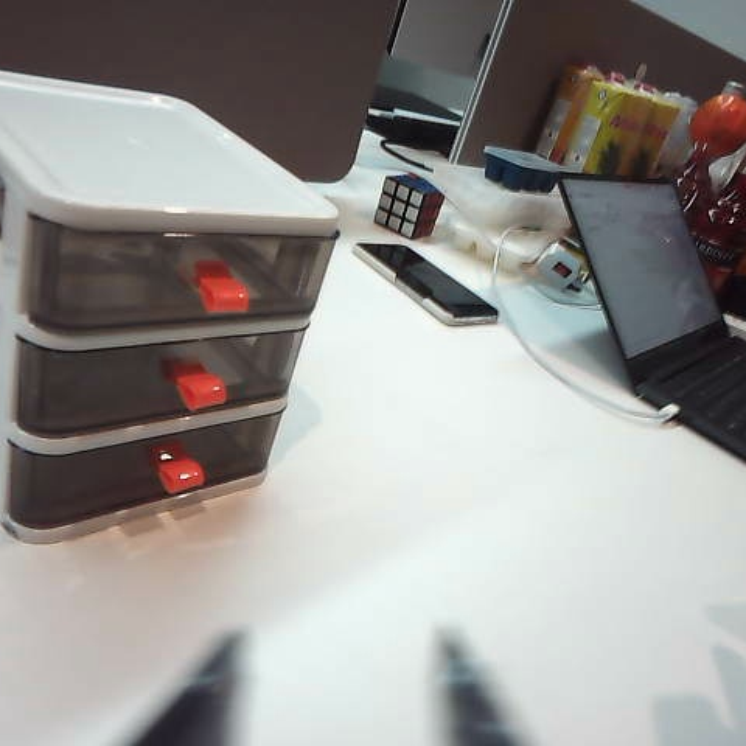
> Let me know the length of the drawer at pixel (92,278). (in metres) Roughly is fine. Answer in JSON.
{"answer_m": 0.12}
> how far away is the drawer at pixel (92,278) from the camera in this shot
(in metres) Roughly is fine. Answer in JSON.
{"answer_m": 0.26}
